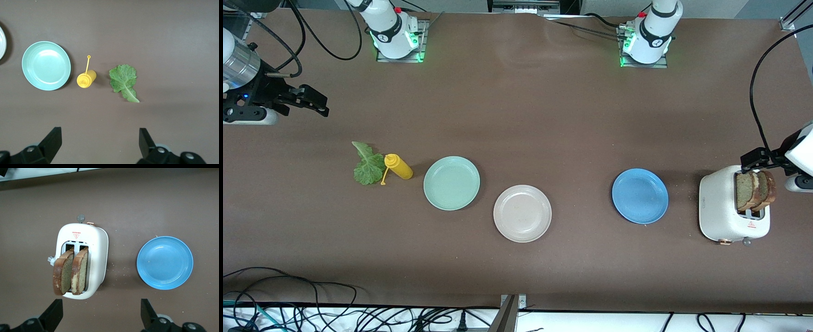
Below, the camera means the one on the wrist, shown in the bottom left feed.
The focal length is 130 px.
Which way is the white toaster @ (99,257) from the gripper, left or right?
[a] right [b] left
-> b
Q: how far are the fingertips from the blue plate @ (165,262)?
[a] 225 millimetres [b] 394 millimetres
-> b
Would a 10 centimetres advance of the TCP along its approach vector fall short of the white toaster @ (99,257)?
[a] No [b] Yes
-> b
